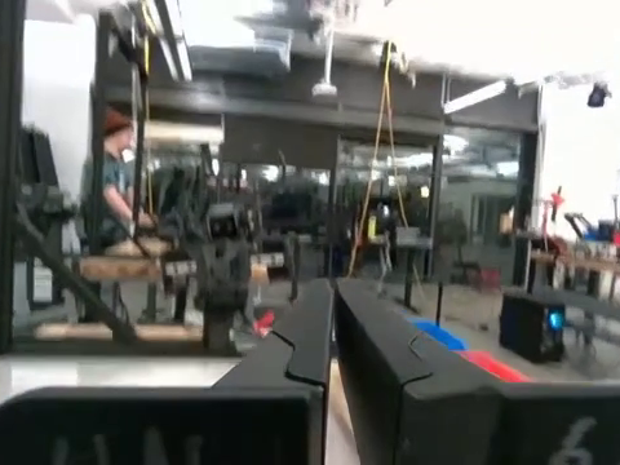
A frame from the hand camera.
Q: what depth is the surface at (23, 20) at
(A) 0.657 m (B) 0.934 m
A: A
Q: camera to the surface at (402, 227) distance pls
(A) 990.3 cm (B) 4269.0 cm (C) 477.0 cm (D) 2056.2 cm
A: C
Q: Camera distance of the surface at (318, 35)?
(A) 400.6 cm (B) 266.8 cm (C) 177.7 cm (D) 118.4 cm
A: A
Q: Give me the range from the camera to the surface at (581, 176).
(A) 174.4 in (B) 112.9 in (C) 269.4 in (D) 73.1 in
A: A
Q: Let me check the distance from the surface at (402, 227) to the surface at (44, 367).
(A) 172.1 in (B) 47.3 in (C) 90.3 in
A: A
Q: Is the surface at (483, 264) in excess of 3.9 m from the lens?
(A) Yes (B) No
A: A
